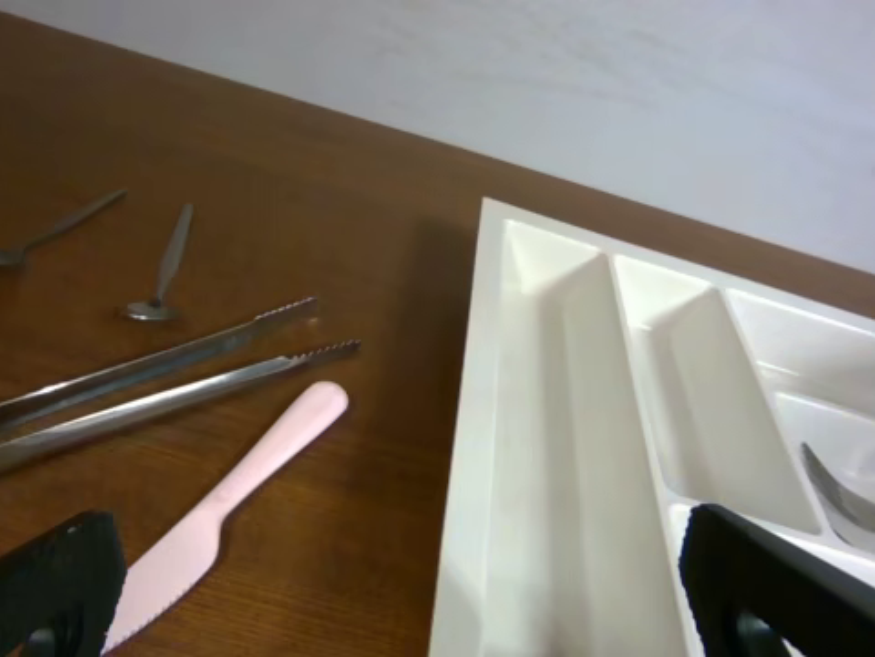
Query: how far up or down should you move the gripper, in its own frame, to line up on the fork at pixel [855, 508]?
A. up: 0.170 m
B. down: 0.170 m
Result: B
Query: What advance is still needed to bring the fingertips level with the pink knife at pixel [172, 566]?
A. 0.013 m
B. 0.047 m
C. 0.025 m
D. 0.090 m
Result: D
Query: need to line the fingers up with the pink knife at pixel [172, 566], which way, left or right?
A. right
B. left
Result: B
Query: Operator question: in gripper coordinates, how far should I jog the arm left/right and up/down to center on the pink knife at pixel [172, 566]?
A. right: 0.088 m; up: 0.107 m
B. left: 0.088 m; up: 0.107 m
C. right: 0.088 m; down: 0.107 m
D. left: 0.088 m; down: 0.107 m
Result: D
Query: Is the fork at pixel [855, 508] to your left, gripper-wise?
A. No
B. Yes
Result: A
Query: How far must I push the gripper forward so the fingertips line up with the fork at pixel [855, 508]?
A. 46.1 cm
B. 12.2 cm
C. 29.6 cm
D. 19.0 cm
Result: D
